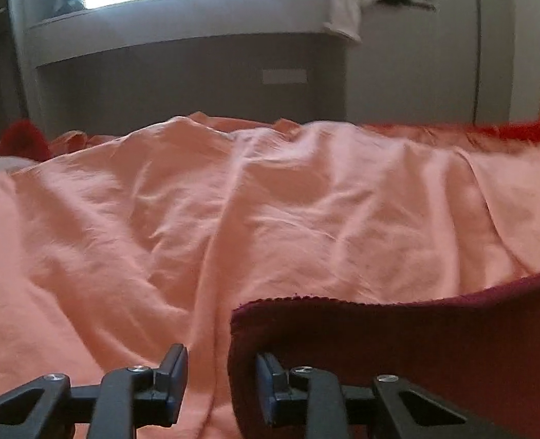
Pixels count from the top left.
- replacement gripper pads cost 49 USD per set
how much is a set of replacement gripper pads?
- A set of replacement gripper pads costs 49 USD.
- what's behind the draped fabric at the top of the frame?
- a plain grey panel or wall
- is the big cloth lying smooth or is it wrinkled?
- wrinkled, with lots of folds
- Can you tell how much farther the camera is from the orange bedsheet at 112,240 than from point 85,297?
- About 2.9 inches
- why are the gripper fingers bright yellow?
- They aren't yellow, the gripper fingers are black.
